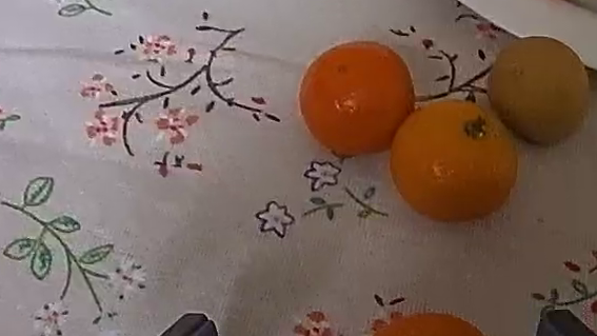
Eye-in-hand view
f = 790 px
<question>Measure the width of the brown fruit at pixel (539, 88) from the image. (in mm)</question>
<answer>28 millimeters</answer>
